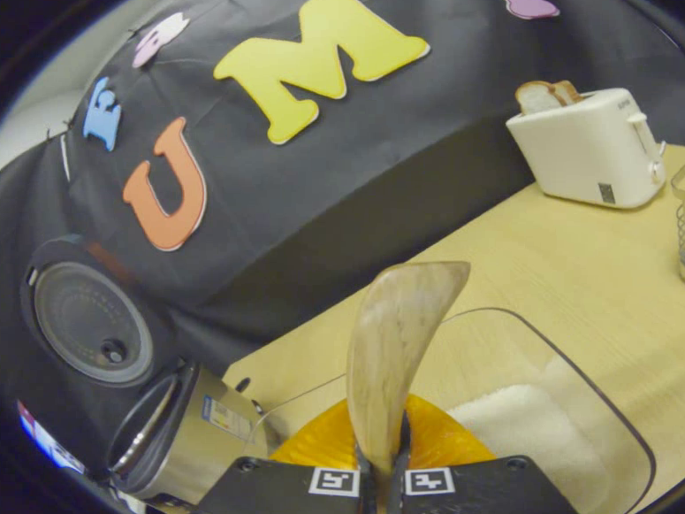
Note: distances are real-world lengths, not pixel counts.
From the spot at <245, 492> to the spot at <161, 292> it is 879mm.
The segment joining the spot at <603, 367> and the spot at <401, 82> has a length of 537mm.
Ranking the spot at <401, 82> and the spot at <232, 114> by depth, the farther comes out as the spot at <232, 114>.
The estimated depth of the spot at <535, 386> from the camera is 168mm.
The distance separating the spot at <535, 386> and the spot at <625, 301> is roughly 125mm.
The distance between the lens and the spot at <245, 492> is 50mm.
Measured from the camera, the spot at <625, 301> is 161mm away.
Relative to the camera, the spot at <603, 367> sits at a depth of 134mm.
